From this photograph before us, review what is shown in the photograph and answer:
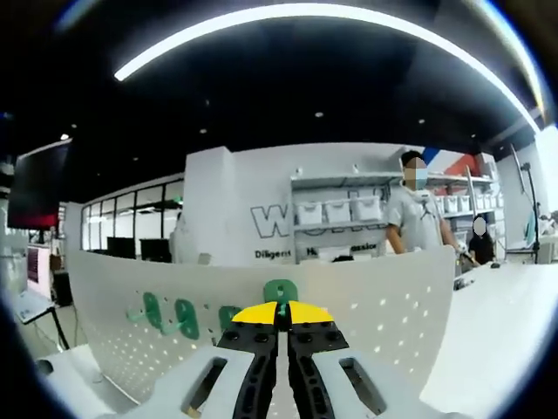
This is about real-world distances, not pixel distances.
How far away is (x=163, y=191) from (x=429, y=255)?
4441mm

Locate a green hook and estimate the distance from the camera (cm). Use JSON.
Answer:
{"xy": [280, 291], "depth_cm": 12.5}

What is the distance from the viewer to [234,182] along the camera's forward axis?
2.838 meters

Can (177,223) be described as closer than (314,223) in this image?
No

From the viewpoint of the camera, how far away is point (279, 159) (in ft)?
9.181

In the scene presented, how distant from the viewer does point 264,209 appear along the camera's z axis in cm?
273.8

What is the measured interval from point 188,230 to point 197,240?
0.205 metres

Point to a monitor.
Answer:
[39,188]

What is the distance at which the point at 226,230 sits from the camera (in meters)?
2.574

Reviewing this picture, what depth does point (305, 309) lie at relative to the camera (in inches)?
3.90

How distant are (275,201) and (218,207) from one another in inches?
33.51

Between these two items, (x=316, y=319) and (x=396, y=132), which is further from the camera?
(x=396, y=132)

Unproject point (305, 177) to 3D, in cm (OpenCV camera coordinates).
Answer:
(27.0, -44.9, 211.0)

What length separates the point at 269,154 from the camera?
111.25 inches

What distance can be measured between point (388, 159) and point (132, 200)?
5.735m

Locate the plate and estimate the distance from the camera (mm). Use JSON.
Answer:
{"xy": [384, 305], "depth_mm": 128}

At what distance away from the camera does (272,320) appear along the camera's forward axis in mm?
84

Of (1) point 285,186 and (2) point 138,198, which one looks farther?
(2) point 138,198

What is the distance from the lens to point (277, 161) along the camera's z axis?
9.183 ft

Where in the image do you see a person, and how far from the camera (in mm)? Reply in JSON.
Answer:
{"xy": [417, 223], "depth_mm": 1017}

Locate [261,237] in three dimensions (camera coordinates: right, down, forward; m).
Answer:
(-0.298, 0.317, 2.690)
